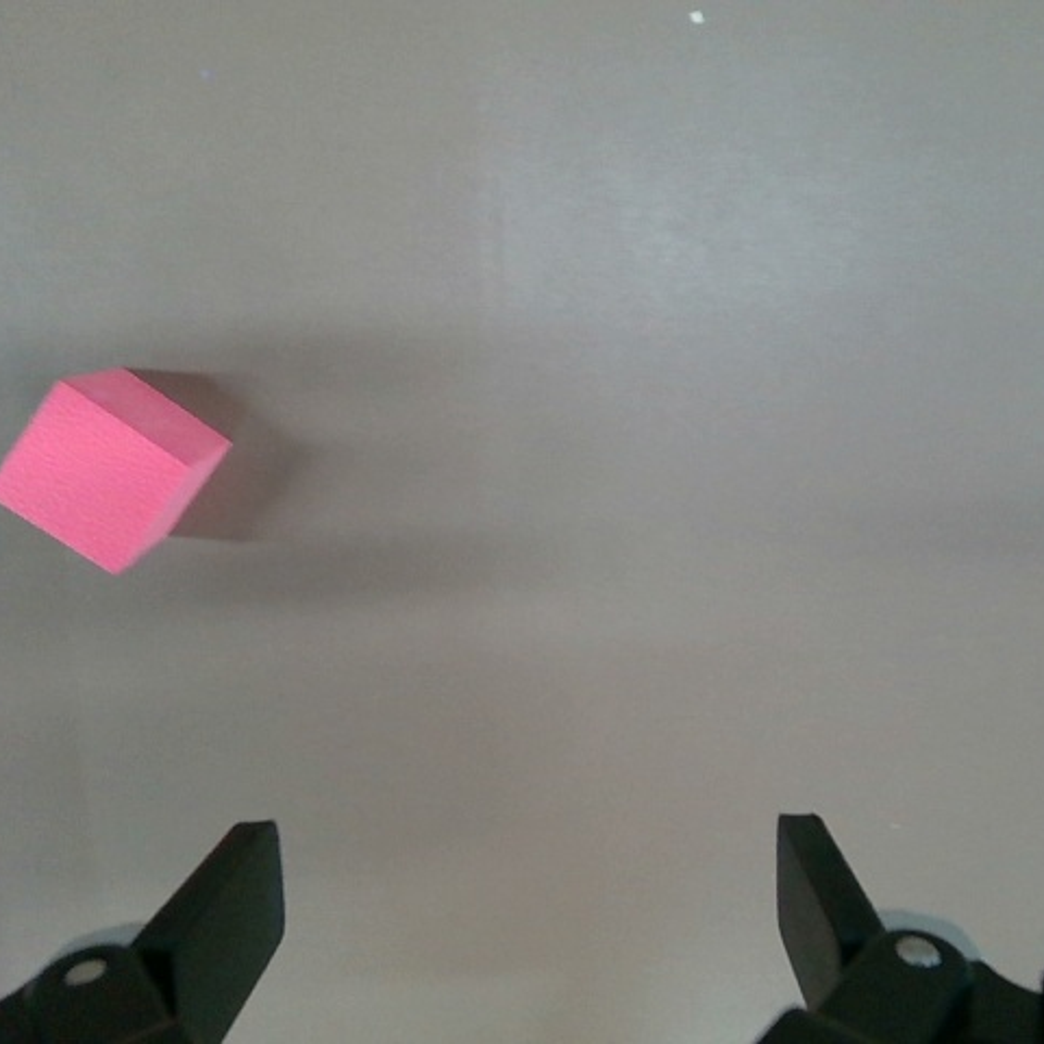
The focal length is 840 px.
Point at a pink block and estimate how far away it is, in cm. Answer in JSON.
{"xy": [105, 468], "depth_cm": 34.5}
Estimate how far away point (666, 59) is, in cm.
38.4
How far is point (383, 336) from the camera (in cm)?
40.2
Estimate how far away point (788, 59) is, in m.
0.39
